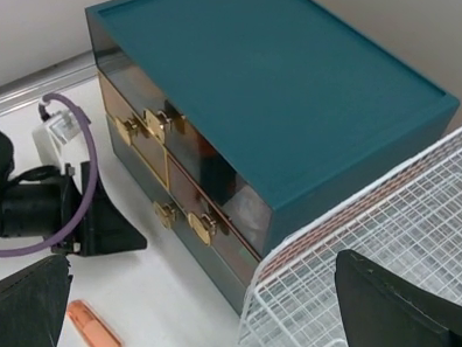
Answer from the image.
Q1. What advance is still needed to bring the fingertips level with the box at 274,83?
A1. 28.6 centimetres

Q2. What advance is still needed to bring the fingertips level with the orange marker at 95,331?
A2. 13.8 centimetres

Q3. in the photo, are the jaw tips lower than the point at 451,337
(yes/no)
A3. no

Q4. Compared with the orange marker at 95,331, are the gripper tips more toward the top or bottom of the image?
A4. top

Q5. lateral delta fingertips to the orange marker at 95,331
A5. left: 13.0 centimetres

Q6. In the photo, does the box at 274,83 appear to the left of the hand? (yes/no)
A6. no

